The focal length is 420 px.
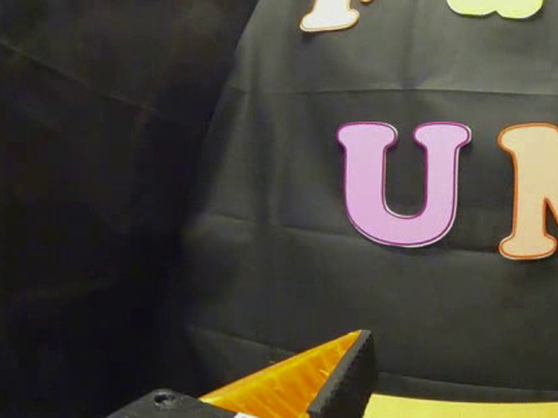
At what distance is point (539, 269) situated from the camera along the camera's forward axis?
0.649 meters

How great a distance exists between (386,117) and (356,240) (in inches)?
12.08

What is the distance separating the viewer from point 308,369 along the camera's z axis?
0.439 feet

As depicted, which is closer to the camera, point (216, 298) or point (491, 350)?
point (491, 350)

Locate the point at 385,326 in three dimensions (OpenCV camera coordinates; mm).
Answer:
(203, 290, 839)

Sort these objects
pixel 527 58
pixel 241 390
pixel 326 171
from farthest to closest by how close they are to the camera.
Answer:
1. pixel 326 171
2. pixel 527 58
3. pixel 241 390

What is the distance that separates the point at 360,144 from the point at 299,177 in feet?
0.577

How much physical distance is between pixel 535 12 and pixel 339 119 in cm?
52.0

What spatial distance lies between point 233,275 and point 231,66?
59.2cm

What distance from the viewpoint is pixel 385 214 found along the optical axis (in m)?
0.831

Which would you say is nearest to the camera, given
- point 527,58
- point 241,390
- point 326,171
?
point 241,390

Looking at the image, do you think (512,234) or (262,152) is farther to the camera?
(262,152)

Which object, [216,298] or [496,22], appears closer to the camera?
[496,22]

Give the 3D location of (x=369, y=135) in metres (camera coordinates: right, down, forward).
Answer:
(0.194, -0.180, 0.856)

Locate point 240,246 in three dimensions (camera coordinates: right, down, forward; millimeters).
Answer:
(-100, 103, 1012)

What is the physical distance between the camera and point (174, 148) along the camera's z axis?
93.2 cm

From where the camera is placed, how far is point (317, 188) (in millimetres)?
933

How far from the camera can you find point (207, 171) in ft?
3.430

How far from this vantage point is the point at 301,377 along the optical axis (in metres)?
0.129

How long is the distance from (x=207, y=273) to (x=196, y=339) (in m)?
0.211

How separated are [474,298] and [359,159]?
40.7 centimetres

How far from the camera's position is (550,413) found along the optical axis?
0.528 m

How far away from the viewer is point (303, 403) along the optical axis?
0.376 feet
